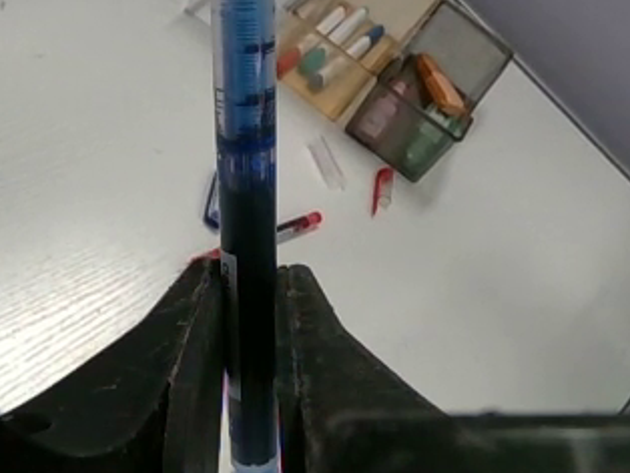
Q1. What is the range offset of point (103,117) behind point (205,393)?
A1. 0.416 m

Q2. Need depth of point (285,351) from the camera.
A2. 0.099 m

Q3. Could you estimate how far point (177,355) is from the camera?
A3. 0.097 m

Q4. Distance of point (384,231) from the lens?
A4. 0.588 m

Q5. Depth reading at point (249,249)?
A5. 0.130 m

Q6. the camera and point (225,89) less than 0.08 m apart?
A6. no

